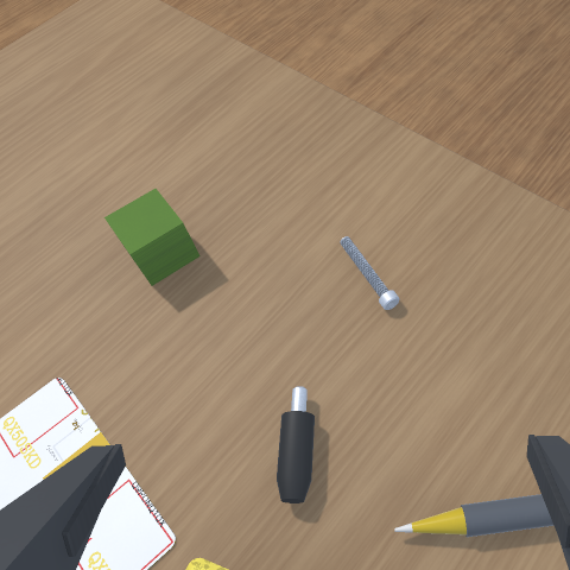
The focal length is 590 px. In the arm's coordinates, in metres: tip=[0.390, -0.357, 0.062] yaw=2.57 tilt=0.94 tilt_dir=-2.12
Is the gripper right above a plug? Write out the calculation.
Plug: at (296, 450)
Where the gripper would land if lowered vertically: (351, 520)
Offset right in the picture ≈ -0.018 m
Offset up in the picture ≈ 0.021 m
Picture right, in the arm's axes = (cos(yaw), sin(yaw)) = (cos(2.57), sin(2.57)) = (-0.841, 0.541)
Picture up, in the arm's axes = (-sin(yaw), cos(yaw)) = (-0.541, -0.841)
Move = offset right × picture right + offset up × picture up = -0.018 × (-0.841, 0.541) + 0.021 × (-0.541, -0.841) = (0.004, -0.027) m
Target = tip + move = (0.390, -0.357) + (0.004, -0.027) = (0.394, -0.384) m
Length of the move = √(0.004² + (-0.027)²) = 0.027 m
Lined up (within 0.02 m)? 0.027 ≥ 0.02, so no
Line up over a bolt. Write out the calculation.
Bolt: at (371, 274)
Where the gripper would land if lowered vertically: (351, 520)
Offset right in the picture ≈ 0.009 m
Offset up in the picture ≈ 0.095 m
Picture right, in the arm's axes = (cos(yaw), sin(yaw)) = (cos(2.57), sin(2.57)) = (-0.841, 0.541)
Picture up, in the arm's axes = (-sin(yaw), cos(yaw)) = (-0.541, -0.841)
Move = offset right × picture right + offset up × picture up = 0.009 × (-0.841, 0.541) + 0.095 × (-0.541, -0.841) = (-0.059, -0.075) m
Target = tip + move = (0.390, -0.357) + (-0.059, -0.075) = (0.331, -0.432) m
Length of the move = √((-0.059)² + (-0.075)²) = 0.095 m
Already lined up (within 0.02 m)? 0.095 ≥ 0.02, so no
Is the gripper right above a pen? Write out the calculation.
Pen: at (537, 512)
Where the gripper would land if lowered vertically: (351, 520)
Offset right in the picture ≈ 0.061 m
Offset up in the picture ≈ -0.001 m
Picture right, in the arm's axes = (cos(yaw), sin(yaw)) = (cos(2.57), sin(2.57)) = (-0.841, 0.541)
Picture up, in the arm's axes = (-sin(yaw), cos(yaw)) = (-0.541, -0.841)
Move = offset right × picture right + offset up × picture up = 0.061 × (-0.841, 0.541) + (-0.001) × (-0.541, -0.841) = (-0.051, 0.034) m
Target = tip + move = (0.390, -0.357) + (-0.051, 0.034) = (0.339, -0.323) m
Length of the move = √((-0.051)² + 0.034²) = 0.061 m
Lined up (within 0.02 m)? 0.061 ≥ 0.02, so no
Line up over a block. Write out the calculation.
Block: at (153, 236)
Where the gripper would land if lowered vertically: (351, 520)
Offset right in the picture ≈ -0.078 m
Offset up in the picture ≈ 0.107 m
Picture right, in the arm's axes = (cos(yaw), sin(yaw)) = (cos(2.57), sin(2.57)) = (-0.841, 0.541)
Picture up, in the arm's axes = (-sin(yaw), cos(yaw)) = (-0.541, -0.841)
Move = offset right × picture right + offset up × picture up = -0.078 × (-0.841, 0.541) + 0.107 × (-0.541, -0.841) = (0.008, -0.132) m
Target = tip + move = (0.390, -0.357) + (0.008, -0.132) = (0.398, -0.489) m
Length of the move = √(0.008² + (-0.132)²) = 0.132 m
Already lined up (within 0.02 m)? 0.132 ≥ 0.02, so no
